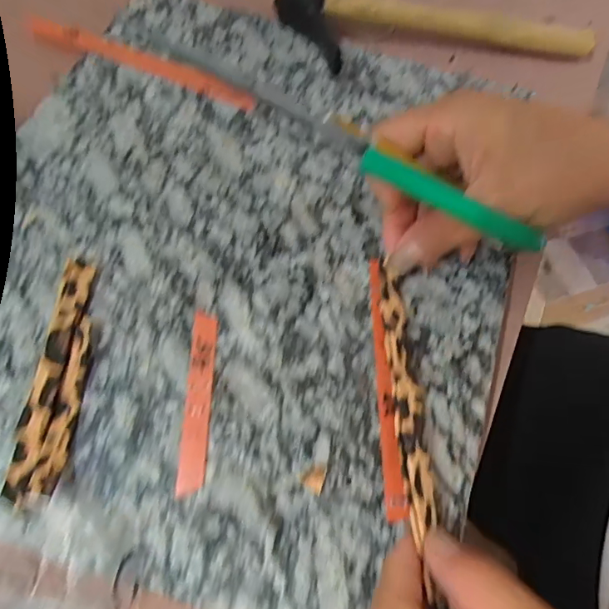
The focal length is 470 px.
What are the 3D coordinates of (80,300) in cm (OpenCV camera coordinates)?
(-11.2, -0.2, 23.7)

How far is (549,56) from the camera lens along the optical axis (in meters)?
0.366

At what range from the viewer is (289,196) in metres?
0.281

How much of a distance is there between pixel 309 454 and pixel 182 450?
58 millimetres

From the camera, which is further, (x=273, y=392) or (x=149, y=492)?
(x=273, y=392)

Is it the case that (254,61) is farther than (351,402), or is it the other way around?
(254,61)

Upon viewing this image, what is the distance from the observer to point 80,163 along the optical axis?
0.280 meters

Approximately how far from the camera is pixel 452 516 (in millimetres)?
210

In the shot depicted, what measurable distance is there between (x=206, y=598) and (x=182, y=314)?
12.7cm

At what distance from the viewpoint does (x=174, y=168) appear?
285 millimetres

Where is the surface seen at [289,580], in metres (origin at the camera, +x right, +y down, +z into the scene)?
(-0.006, 0.114, 0.196)

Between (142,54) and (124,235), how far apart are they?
14.6cm

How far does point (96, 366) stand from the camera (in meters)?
0.229

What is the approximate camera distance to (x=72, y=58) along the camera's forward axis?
1.050 ft

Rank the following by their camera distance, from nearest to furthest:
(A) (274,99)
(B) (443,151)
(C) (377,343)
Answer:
(B) (443,151) < (C) (377,343) < (A) (274,99)

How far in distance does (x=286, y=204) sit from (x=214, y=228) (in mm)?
45

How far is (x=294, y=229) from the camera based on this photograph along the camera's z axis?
0.270 metres

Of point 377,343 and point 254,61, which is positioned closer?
point 377,343

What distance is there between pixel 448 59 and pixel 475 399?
269 mm

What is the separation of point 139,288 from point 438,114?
0.171 m

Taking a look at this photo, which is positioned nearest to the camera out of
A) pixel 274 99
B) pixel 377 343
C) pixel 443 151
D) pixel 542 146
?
pixel 542 146

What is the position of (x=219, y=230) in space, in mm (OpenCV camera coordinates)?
(-48, -41, 267)

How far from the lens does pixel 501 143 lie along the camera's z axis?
8.07 inches
